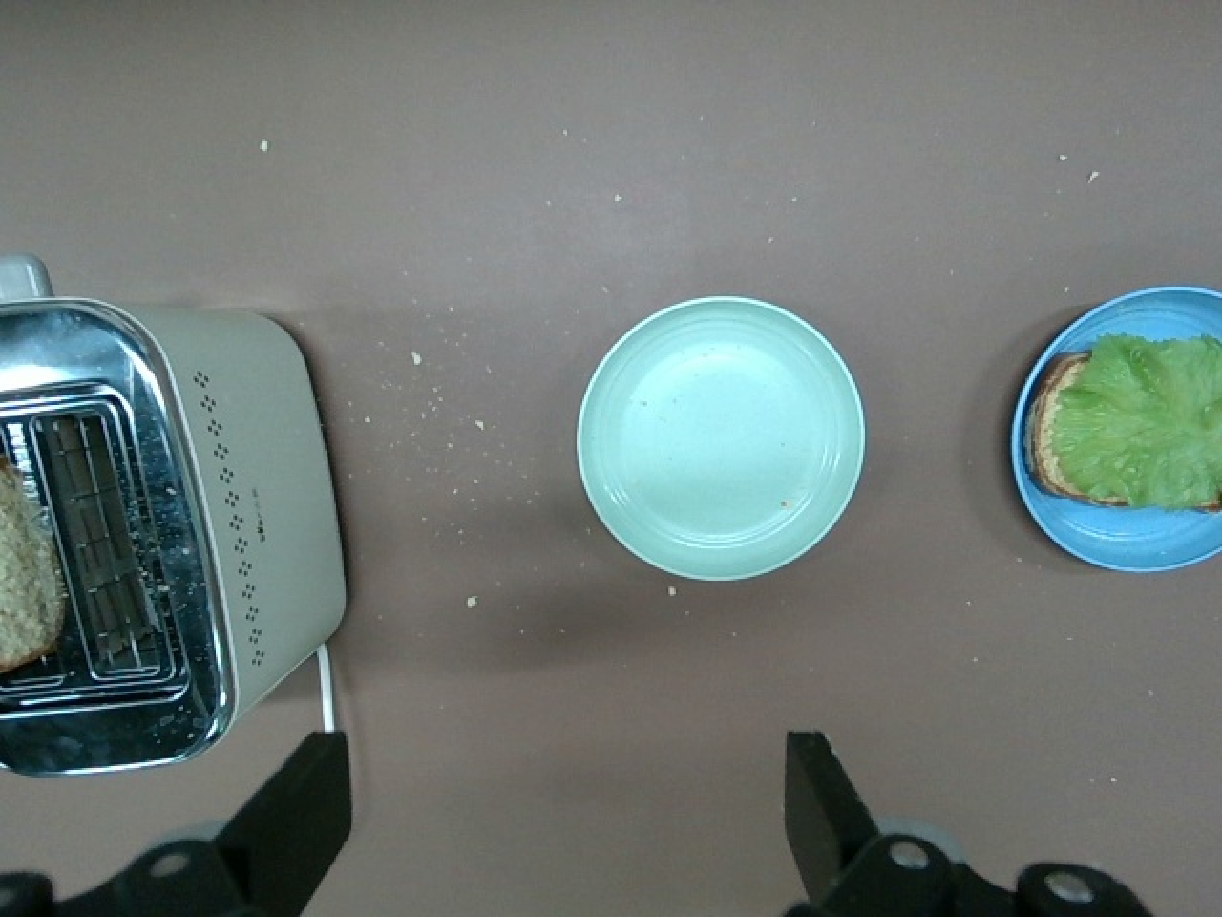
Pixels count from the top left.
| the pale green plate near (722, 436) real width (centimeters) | 20.1 |
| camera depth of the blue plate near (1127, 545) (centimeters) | 53.3 |
